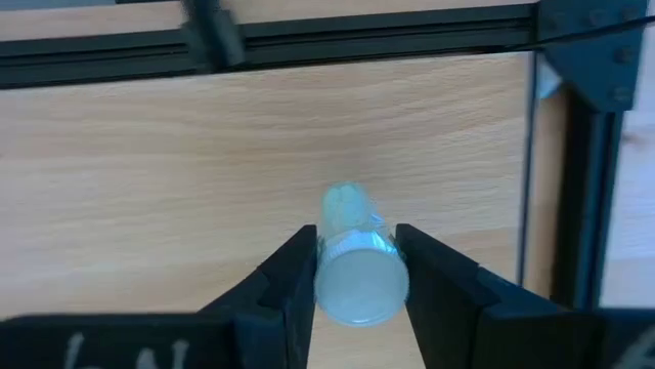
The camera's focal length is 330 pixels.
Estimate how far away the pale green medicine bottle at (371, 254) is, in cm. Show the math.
Actual span ≈ 2.2 cm
Endpoints: (319, 251), (401, 257)
Apparent span = √((401 − 319)² + (257 − 251)²) = 82 px
Depth = focal length × actual span ÷ apparent span = 330 × 2.2 ÷ 82 = 8.9 cm
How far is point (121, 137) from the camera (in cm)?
14.1
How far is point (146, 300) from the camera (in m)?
0.16
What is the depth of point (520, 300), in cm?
6.0
